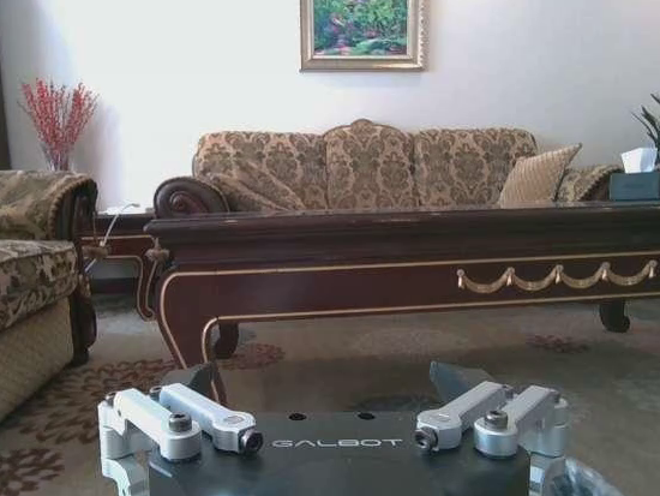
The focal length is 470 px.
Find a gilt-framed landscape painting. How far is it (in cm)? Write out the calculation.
Pixel: (364, 19)
Edge pixels: (300, 20), (426, 20)
Apparent size = 426 − 300 = 126 px
Real size ≈ 80.7 cm
Distance from the camera = focal length × real size / apparent size = 470 × 80.7 / 126 = 301.0 cm
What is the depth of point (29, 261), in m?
1.137
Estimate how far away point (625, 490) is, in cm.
86.4
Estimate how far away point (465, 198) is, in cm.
264.3
